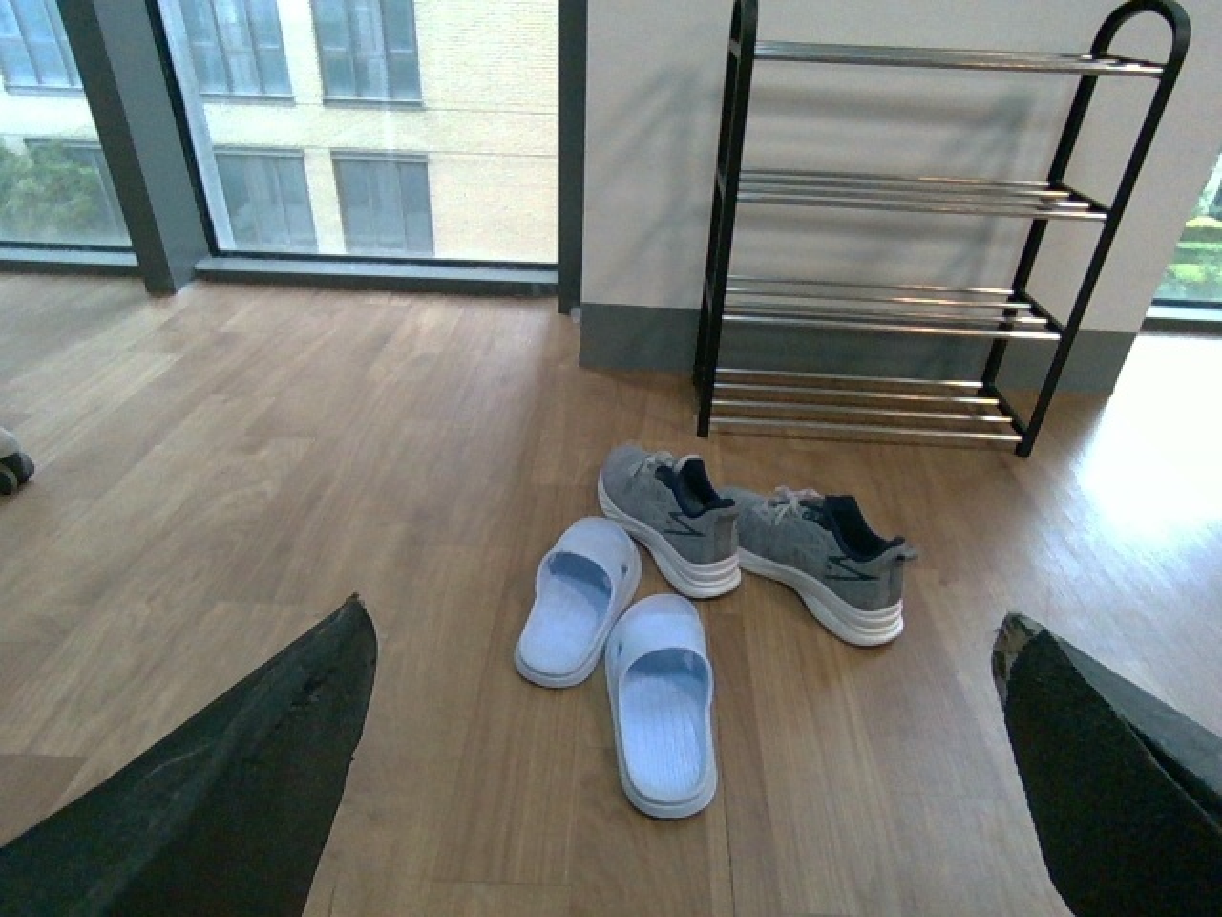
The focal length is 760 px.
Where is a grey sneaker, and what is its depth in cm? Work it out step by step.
Pixel: (659, 495)
Endpoints: (645, 545), (710, 483)
Size in pixels = √((710 − 645)² + (545 − 483)²) = 90 px
Actual size ≈ 10.5 cm
Depth = focal length × actual size / size in pixels = 760 × 10.5 / 90 = 88.7 cm
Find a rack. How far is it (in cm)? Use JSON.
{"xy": [892, 310], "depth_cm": 127.9}
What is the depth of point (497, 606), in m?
0.83
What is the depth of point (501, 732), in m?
0.70
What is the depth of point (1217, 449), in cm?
113.0
